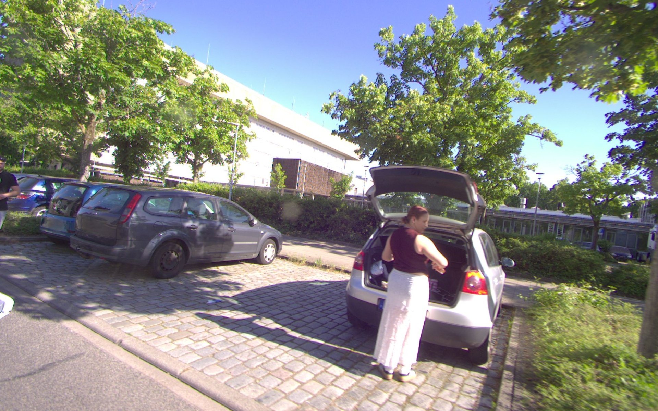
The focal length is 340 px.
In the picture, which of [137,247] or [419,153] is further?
[419,153]

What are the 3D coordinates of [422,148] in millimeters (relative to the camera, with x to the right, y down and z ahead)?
(3001, -2094, 11029)

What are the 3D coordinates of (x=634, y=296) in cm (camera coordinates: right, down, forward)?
(770, 199, 856)

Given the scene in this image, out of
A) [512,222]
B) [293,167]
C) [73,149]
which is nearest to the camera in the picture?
[73,149]

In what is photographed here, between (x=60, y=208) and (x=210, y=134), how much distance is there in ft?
41.6

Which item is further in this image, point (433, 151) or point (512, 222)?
point (512, 222)

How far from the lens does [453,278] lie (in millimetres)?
4135

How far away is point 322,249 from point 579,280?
7431mm

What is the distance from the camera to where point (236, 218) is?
7.23 meters

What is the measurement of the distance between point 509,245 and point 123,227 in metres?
10.4

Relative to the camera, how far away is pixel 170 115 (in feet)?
30.8

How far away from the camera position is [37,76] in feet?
25.5

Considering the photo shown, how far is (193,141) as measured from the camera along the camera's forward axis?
20.5m

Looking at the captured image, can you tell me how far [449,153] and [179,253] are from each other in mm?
10112

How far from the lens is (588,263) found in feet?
31.0

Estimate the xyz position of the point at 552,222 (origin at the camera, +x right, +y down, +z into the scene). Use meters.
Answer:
(29.18, 0.93, 44.39)

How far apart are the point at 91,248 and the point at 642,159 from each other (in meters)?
15.6

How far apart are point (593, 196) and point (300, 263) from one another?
24.6 m

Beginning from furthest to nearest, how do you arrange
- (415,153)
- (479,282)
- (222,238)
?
(415,153) > (222,238) > (479,282)

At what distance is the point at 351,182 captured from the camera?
3634cm

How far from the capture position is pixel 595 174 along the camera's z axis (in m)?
23.8

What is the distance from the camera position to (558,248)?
984 centimetres

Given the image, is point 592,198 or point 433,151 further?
point 592,198
